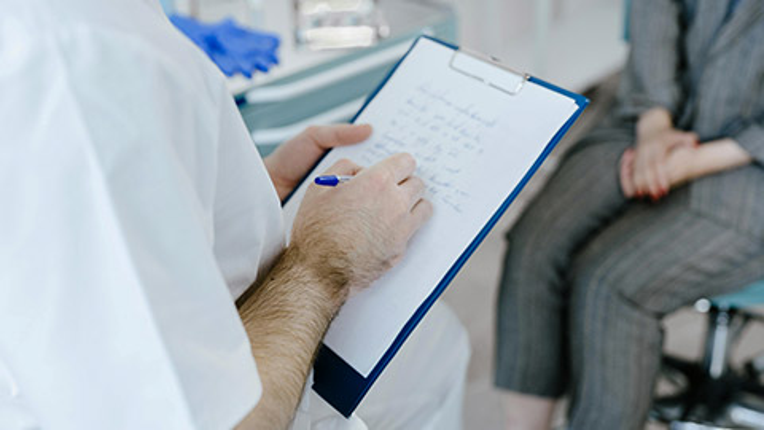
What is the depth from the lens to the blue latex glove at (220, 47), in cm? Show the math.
Opposite edges: (176, 27), (279, 37)
Physical size parallel to the image plane ≈ 18.0 cm
Size in pixels = √((279 − 176)² + (37 − 27)²) = 103 px
Focal length ≈ 790 px
Distance from the camera = focal length × physical size ÷ size in pixels = 790 × 18.0 ÷ 103 = 138.1 cm
